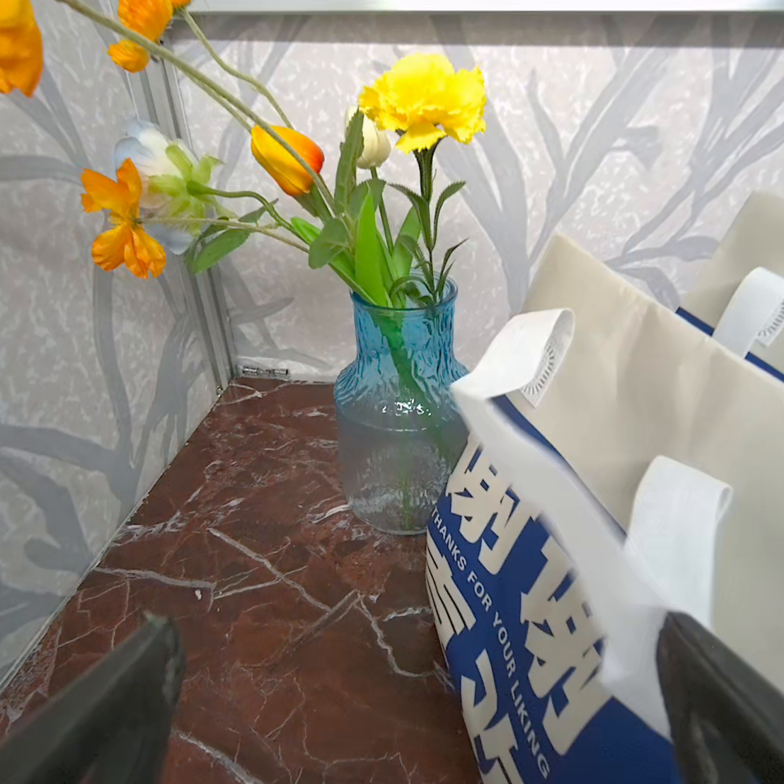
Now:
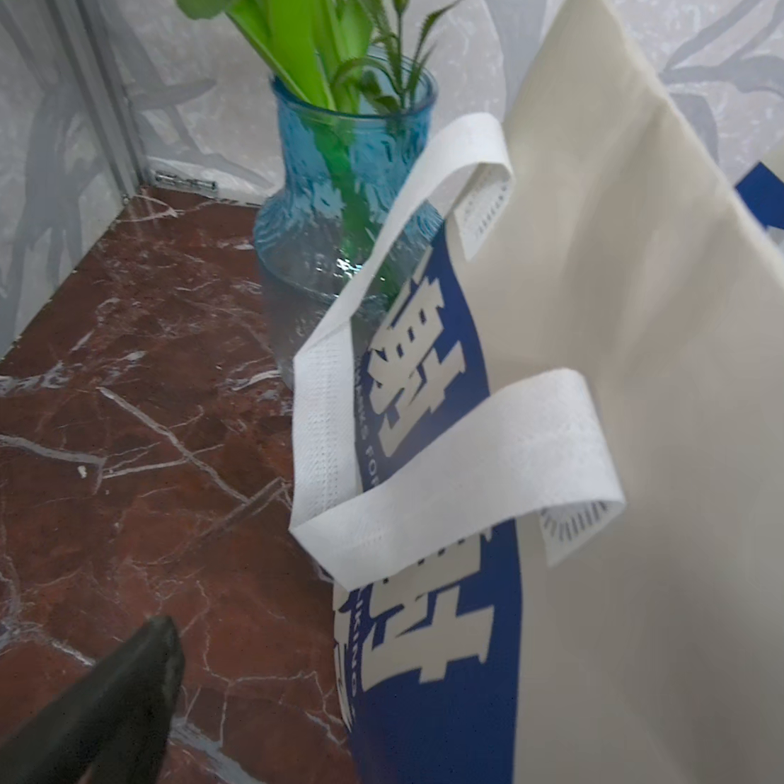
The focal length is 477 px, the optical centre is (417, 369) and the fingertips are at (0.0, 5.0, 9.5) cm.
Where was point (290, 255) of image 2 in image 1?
[363, 405]
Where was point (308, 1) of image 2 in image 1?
[374, 249]
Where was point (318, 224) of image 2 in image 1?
[382, 381]
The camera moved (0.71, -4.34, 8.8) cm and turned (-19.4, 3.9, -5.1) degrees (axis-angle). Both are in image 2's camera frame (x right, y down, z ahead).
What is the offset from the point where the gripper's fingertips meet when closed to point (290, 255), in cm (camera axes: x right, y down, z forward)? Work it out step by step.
Same point in image 1: (363, 405)
Lens distortion: small
Corrected for the turn = (363, 405) rotated by (19.4, -3.9, 5.1) degrees = (331, 233)
Shift in x = 331 - 290 = 41 px
Pixels from centre = 331 - 417 = -86 px
Depth = (focal length * move right - pixels from centre * move ahead) / shift = (477 * 0.71 - (-86) * 8.8) / 41 = (338.67 - (-756.8)) / 41 = 1095.47 / 41 = 26.7 cm
Right of the camera ≈ -7.1 cm
Down from the camera ≈ -6.0 cm
Offset = (right, down, depth) - fingertips = (-7.1, -6.0, 26.7) - (0.0, 5.0, 9.5) = (-7.1, -11.0, 17.2) cm
Would closing now pinch that exact spot? no
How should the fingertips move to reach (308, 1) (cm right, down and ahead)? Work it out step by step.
Same point in image 1: (374, 249)
Lens distortion: small
Corrected for the turn = (374, 249) rotated by (19.4, -3.9, 5.1) degrees = (352, 45)
Shift in x = 352 - 308 = 44 px
Pixels from centre = 352 - 417 = -65 px
Depth = (focal length * move right - pixels from centre * move ahead) / shift = (477 * 0.71 - (-65) * 8.8) / 44 = (338.67 - (-572)) / 44 = 910.67 / 44 = 20.7 cm
Right of the camera ≈ -4.8 cm
Down from the camera ≈ -15.0 cm
Offset = (right, down, depth) - fingertips = (-4.8, -15.0, 20.7) - (0.0, 5.0, 9.5) = (-4.8, -20.0, 11.2) cm
Would closing now pinch that exact spot? no
